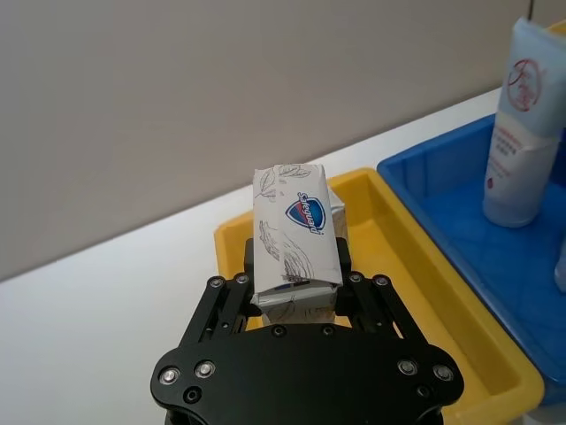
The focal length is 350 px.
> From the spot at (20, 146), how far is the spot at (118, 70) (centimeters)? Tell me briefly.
Roughly 14.0 cm.
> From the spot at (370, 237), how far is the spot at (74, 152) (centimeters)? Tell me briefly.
Roughly 35.5 cm.
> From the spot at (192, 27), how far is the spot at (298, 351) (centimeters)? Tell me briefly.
Roughly 36.2 cm.
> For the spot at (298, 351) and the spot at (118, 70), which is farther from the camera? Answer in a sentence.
The more distant is the spot at (118, 70).
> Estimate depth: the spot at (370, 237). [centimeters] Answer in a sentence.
It's roughly 38.6 cm from the lens.
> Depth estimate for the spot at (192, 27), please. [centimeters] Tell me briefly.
About 36.3 cm.
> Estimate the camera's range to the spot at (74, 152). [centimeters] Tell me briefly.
Depth: 40.4 cm.
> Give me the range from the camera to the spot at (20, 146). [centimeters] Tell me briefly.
About 38.1 cm.
